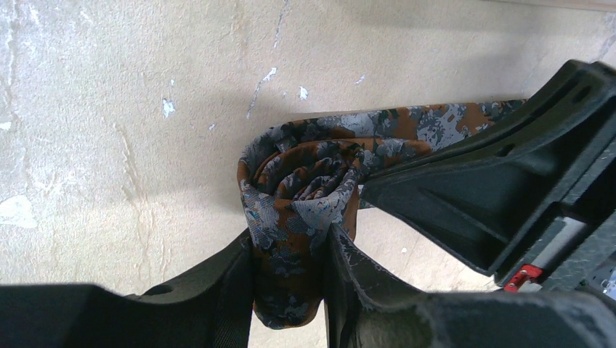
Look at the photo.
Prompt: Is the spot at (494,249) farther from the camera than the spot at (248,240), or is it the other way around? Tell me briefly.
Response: The spot at (494,249), by depth.

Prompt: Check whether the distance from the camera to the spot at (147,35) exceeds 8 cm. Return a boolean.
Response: True

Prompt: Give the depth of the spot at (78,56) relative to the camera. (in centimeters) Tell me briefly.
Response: 13.0 cm, roughly.

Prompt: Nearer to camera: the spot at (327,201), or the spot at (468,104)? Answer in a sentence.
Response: That would be the spot at (327,201).

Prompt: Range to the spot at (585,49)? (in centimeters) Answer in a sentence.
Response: It's about 25.5 cm away.

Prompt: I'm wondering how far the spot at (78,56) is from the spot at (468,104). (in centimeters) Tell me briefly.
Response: Roughly 23.3 cm in a straight line.

